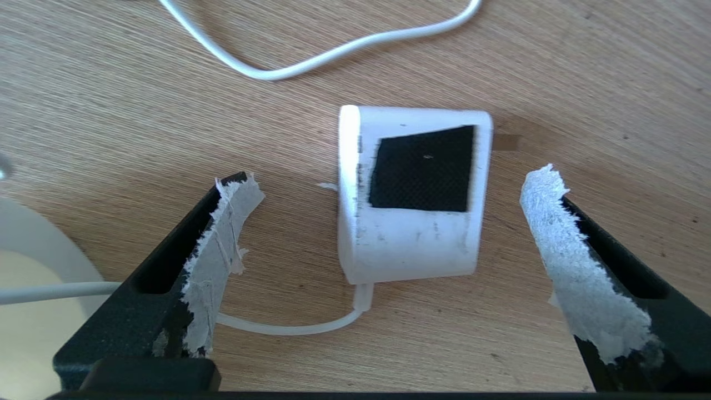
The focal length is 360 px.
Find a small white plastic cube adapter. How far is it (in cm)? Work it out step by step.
Pixel: (414, 200)
Opposite edges: (414, 278), (415, 108)
Size in the image = sqrt((415 - 414)**2 + (278 - 108)**2) = 170 px
True size ~ 5.8 cm
Distance = focal length * true size / size in the image = 360 * 5.8 / 170 = 12.3 cm
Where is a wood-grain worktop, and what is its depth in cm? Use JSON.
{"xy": [111, 111], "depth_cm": 12.3}
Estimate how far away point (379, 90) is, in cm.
13.7
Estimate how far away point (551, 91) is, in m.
0.151
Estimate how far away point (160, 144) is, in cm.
12.8
